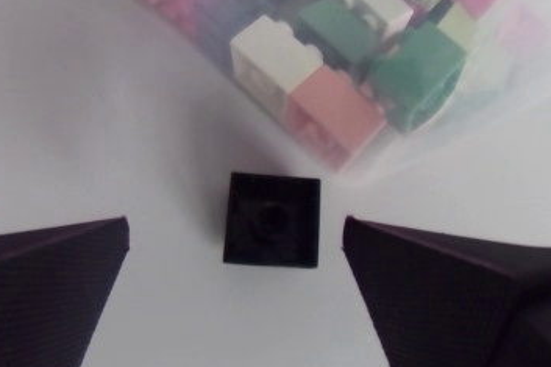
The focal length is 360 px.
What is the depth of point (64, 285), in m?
0.066
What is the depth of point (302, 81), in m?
0.127
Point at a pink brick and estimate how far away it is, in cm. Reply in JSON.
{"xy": [336, 121], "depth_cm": 12.2}
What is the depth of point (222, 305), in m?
0.126
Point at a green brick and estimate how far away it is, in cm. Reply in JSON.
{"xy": [333, 28], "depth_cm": 13.8}
